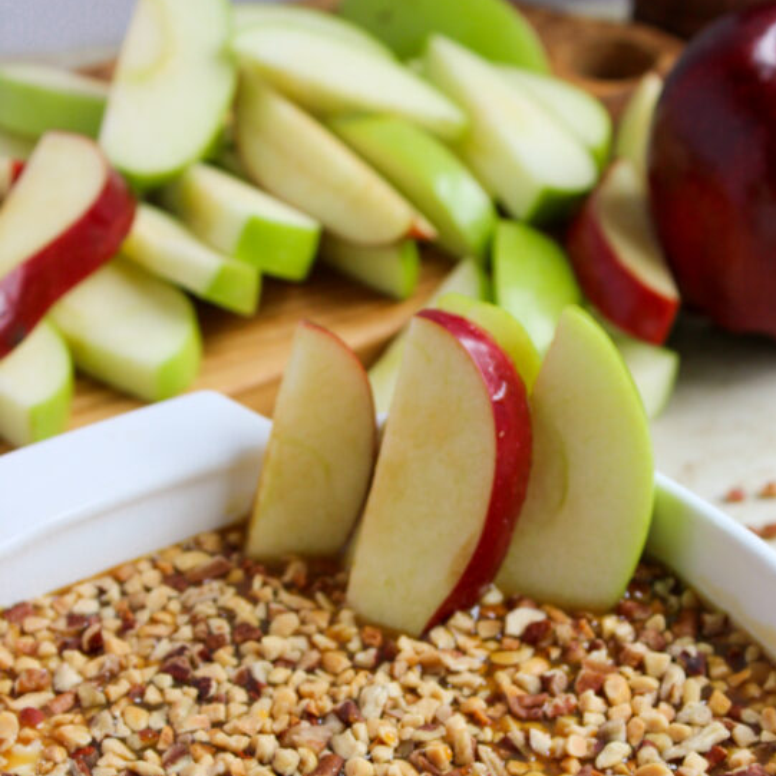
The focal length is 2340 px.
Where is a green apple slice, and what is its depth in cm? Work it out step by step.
Position in the image: (583, 476)
Endpoints: (573, 608), (594, 320)
Size in the image = √((594 - 573)² + (608 - 320)²) = 289 px
Actual size ≈ 5.4 cm
Distance = focal length × actual size / size in the image = 2340 × 5.4 / 289 = 43.7 cm
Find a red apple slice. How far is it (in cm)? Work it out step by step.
Position in the image: (443, 478)
Endpoints: (409, 633), (474, 324)
Size in the image = √((474 - 409)² + (633 - 324)²) = 316 px
Actual size ≈ 5.8 cm
Distance = focal length × actual size / size in the image = 2340 × 5.8 / 316 = 42.9 cm
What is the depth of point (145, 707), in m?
0.426
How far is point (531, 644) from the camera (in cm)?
44.0
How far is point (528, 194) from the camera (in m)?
0.556
